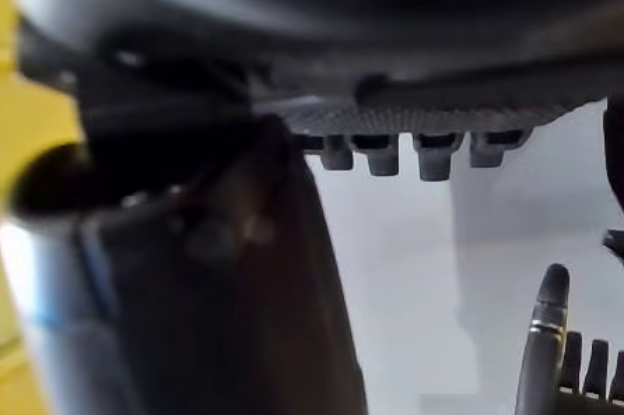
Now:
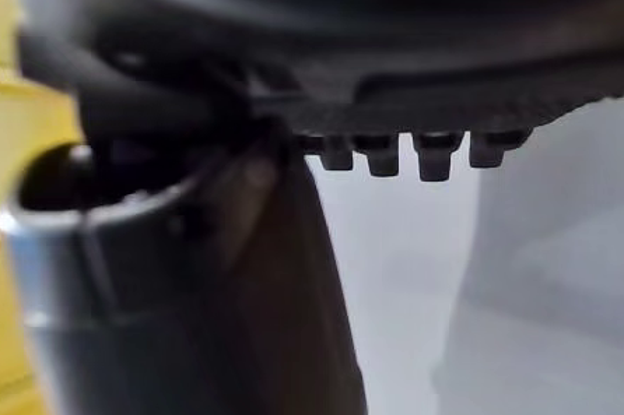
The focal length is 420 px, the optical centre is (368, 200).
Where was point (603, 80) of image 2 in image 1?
on the gripper
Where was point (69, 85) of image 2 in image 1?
on the gripper
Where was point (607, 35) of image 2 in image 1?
on the gripper
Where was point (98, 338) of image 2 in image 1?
on the gripper
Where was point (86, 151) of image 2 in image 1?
on the gripper
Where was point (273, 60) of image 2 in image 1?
on the gripper
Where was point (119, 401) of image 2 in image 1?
on the gripper
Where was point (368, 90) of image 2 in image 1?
on the gripper
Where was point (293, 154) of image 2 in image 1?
on the gripper
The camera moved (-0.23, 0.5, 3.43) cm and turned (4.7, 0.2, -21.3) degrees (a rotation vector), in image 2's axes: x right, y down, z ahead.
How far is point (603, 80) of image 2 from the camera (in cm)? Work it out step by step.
Match in image 1: it moves with the camera, so can't triangulate
Estimated depth ≈ 6.3 cm
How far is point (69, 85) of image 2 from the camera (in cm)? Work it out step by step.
Match in image 1: it moves with the camera, so can't triangulate
Estimated depth ≈ 5.9 cm
